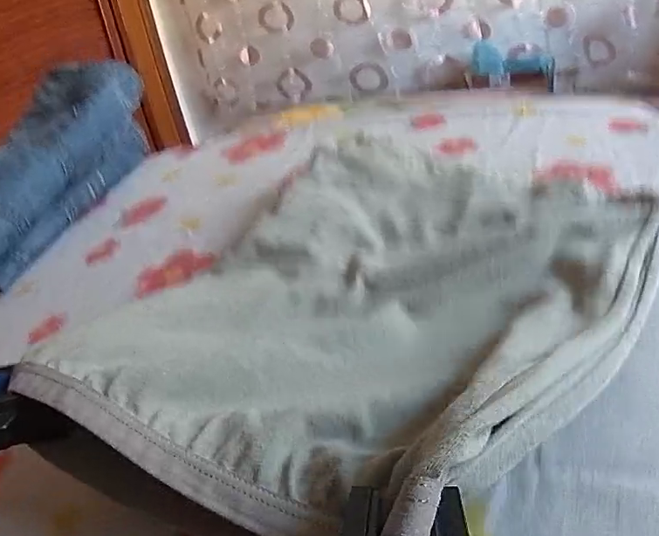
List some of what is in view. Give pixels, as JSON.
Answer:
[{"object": "pants", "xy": [408, 312]}]

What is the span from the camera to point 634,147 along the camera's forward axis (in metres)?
0.341

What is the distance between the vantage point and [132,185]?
0.517 metres

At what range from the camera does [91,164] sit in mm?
439

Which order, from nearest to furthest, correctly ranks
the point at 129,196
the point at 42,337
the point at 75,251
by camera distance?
the point at 42,337, the point at 75,251, the point at 129,196

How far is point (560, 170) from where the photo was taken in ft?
1.071

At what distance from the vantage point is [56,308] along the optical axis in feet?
1.133

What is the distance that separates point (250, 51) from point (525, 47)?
3.544 ft

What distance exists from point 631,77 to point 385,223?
192.6 centimetres

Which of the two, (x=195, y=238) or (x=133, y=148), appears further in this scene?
(x=133, y=148)

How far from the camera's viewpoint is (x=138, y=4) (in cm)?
202.1

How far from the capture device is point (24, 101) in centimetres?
102.3

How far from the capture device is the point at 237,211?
38.3 cm

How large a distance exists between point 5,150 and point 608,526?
534 mm

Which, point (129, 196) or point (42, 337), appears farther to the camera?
point (129, 196)

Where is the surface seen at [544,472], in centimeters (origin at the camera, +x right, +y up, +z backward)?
(6.4, -6.0, -14.7)

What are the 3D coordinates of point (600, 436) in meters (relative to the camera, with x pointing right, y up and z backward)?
(0.085, -0.051, -0.152)

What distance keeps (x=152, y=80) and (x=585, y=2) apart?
168.5 cm
